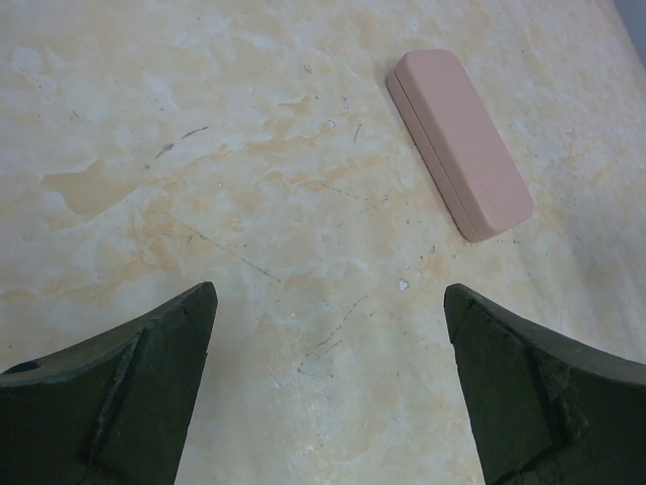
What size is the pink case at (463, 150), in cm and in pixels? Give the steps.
Actual size ≈ 15.9 cm
Opposite edges: (413, 51), (504, 230)
Size in the image = √((504 − 413)² + (230 − 51)²) = 201 px
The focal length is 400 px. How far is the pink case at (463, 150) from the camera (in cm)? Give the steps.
Distance = focal length × actual size ÷ size in the image = 400 × 15.9 ÷ 201 = 31.6 cm
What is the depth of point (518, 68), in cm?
44.4
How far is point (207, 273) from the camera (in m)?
0.22
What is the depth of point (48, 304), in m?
0.18
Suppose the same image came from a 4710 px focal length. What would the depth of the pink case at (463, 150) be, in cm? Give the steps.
Distance = focal length × actual size ÷ size in the image = 4710 × 15.9 ÷ 201 = 372.6 cm
